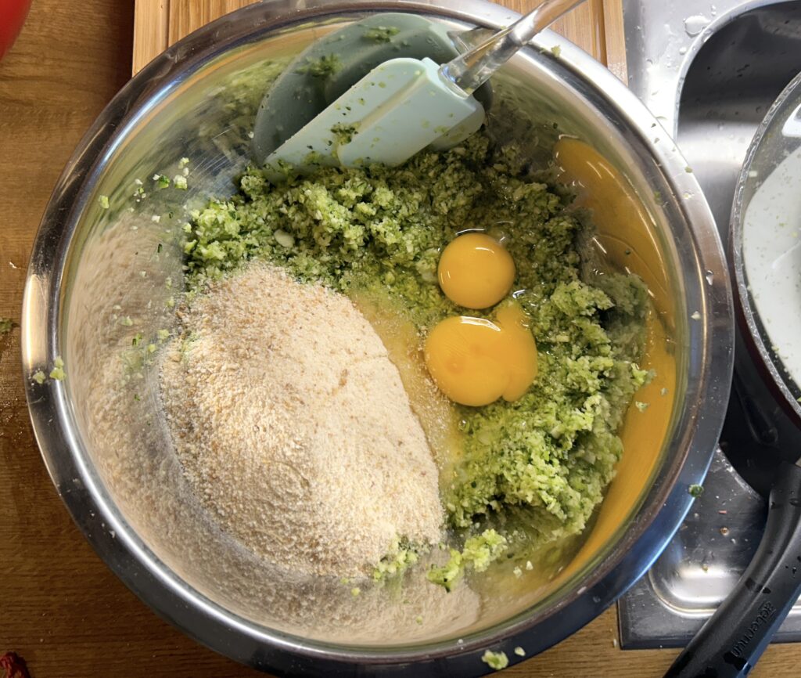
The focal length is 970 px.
The estimated depth of the raw egg @ (482, 357) from the camera is 437 millimetres.
The point at (438, 355) has a depth from the camera of 445 millimetres.
Relative to the camera, the point at (364, 575) sits at a depth of 413 millimetres.
The depth of the point at (363, 390) is 436 millimetres.
Seen from the camera, the point at (370, 243) lies at a depth of 439 millimetres.
